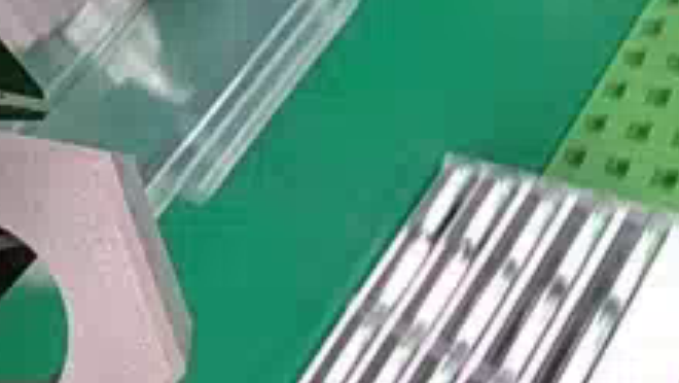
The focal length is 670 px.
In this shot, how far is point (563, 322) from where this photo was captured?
0.485 m

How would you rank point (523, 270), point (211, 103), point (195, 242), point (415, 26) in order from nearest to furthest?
1. point (211, 103)
2. point (195, 242)
3. point (523, 270)
4. point (415, 26)

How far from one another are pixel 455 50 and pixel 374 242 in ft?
0.627

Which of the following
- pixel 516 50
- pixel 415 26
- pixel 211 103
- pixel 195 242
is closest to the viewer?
pixel 211 103

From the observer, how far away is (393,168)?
23.60 inches

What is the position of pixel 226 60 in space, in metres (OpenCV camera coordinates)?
(-0.055, -0.064, 0.319)

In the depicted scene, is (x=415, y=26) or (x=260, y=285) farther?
(x=415, y=26)

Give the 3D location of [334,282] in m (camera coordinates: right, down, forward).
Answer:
(-0.005, 0.079, 0.584)

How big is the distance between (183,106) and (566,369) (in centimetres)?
31.8

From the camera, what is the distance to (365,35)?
54.0 cm

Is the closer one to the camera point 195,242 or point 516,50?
point 195,242

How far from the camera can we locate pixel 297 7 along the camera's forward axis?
319 mm

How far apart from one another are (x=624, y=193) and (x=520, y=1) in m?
0.224

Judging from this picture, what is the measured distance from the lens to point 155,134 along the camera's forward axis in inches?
12.15

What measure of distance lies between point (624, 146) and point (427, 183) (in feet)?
0.808

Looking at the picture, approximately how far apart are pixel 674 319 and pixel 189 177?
0.404 m

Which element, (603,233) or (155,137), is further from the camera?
(603,233)

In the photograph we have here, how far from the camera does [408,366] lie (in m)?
0.529

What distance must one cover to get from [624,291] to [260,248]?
0.265m

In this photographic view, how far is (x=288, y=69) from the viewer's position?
0.321 metres

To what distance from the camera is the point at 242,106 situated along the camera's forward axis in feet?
1.007

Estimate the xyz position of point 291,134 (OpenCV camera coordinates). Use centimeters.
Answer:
(-3.7, -4.4, 51.4)

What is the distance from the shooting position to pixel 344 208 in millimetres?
570
